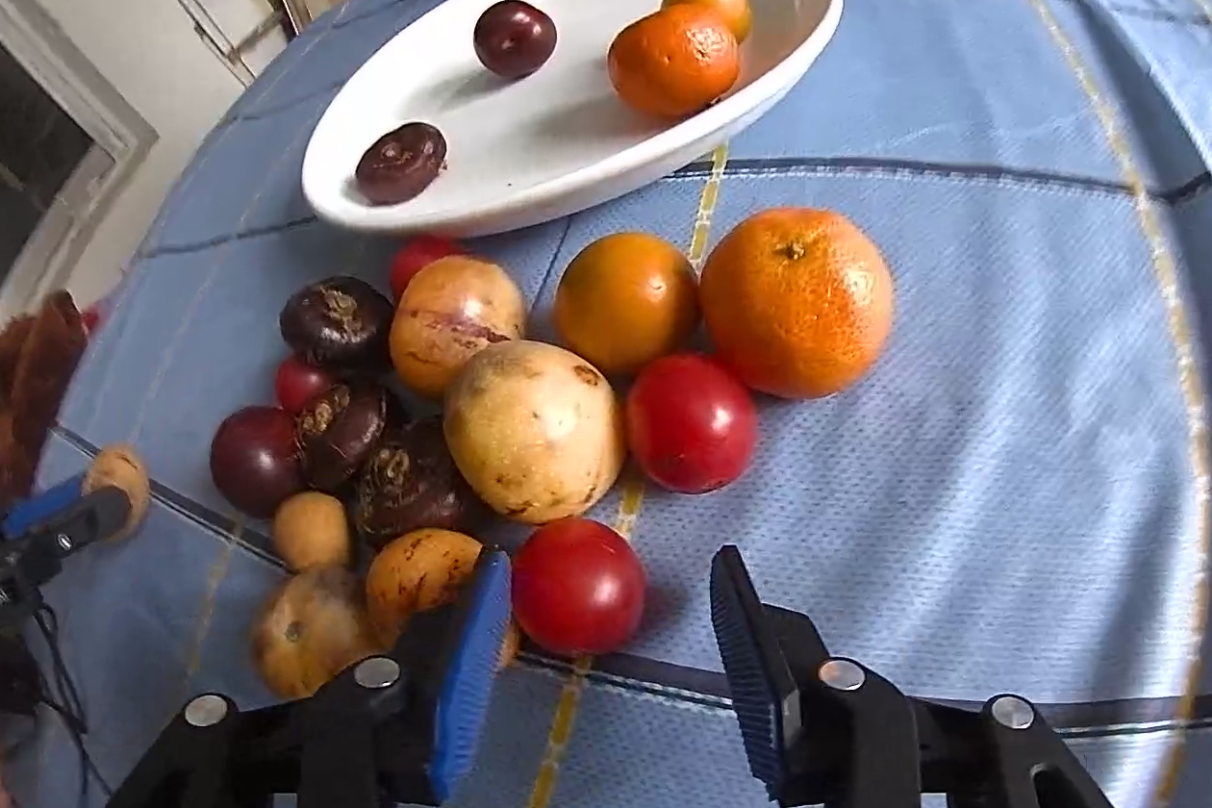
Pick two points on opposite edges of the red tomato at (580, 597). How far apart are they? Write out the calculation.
Actual span: about 3.1 cm
Endpoints: (580, 517), (580, 658)
Span in pixels = 658 - 517 = 141 px
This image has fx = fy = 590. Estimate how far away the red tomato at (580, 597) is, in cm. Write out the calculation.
Depth = focal length * actual span / span in pixels = 590 * 3.1 / 141 = 13.0 cm
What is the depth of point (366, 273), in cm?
23.6
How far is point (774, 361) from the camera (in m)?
0.126
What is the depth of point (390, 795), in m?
0.058
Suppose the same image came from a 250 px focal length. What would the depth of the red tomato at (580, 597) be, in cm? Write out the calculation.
Depth = focal length * actual span / span in pixels = 250 * 3.1 / 141 = 5.5 cm
